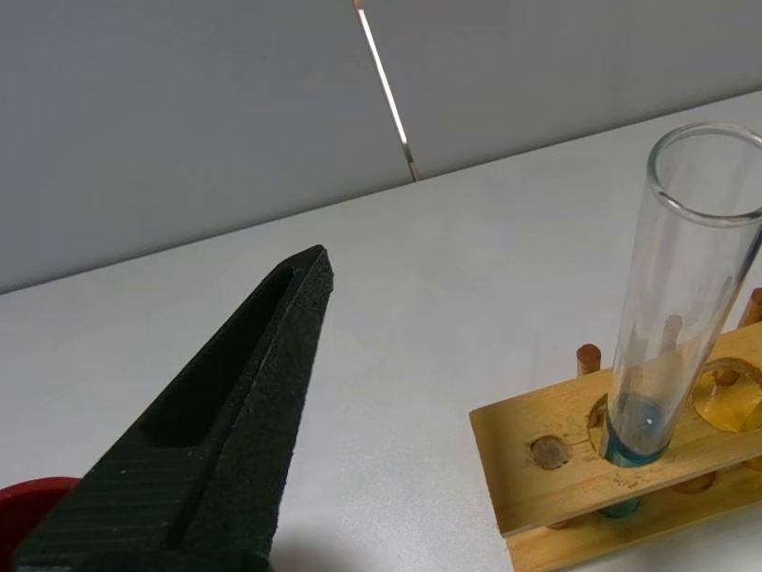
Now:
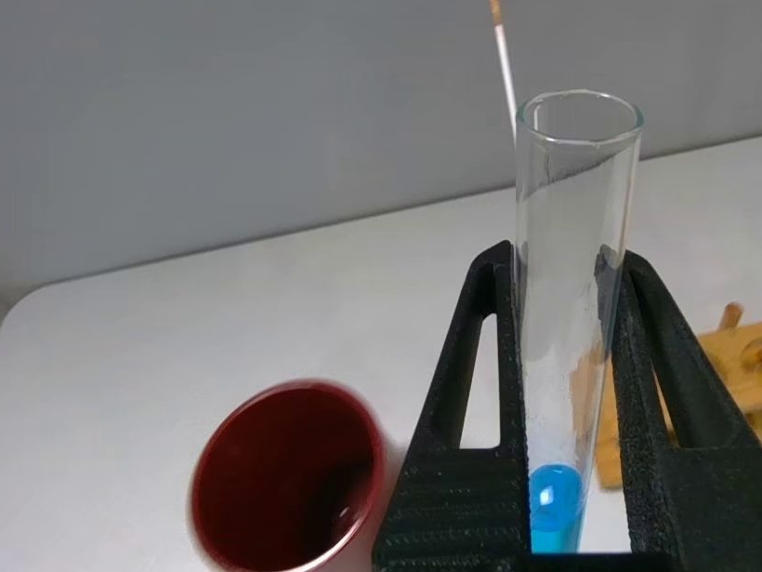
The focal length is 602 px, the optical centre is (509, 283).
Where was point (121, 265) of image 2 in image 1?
out of view
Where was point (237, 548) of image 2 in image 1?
out of view
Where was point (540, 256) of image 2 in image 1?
moved
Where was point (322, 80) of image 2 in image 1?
[112, 51]
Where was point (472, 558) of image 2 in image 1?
on the gripper
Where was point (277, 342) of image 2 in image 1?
[90, 407]
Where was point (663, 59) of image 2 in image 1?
[568, 12]
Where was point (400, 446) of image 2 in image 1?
hidden
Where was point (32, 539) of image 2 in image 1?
out of view
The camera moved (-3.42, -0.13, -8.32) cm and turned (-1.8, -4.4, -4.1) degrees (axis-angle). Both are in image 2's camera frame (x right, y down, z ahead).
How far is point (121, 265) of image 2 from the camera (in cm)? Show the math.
In image 1: out of view, so can't triangulate
Estimated depth ≈ 44.9 cm
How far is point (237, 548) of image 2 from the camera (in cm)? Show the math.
In image 1: out of view, so can't triangulate
Estimated depth ≈ 24.5 cm
